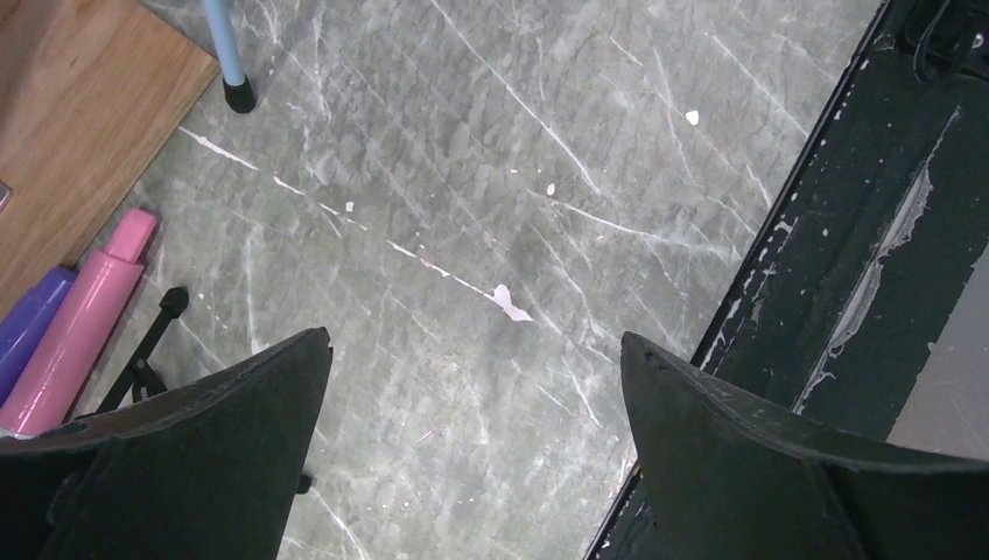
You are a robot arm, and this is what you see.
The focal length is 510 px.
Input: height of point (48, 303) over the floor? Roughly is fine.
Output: 0.03 meters
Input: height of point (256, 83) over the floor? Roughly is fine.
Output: 0.00 meters
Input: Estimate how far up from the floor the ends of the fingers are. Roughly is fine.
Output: 0.19 meters
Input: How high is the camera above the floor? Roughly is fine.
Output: 0.34 meters
